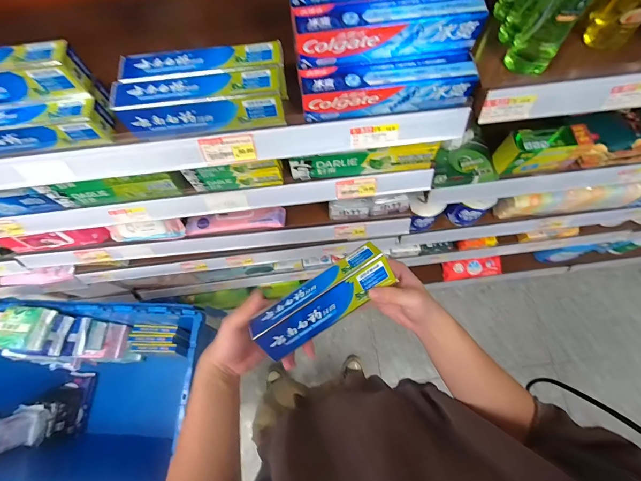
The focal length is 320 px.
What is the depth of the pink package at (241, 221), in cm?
72.2
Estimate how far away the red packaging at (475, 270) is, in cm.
151.7
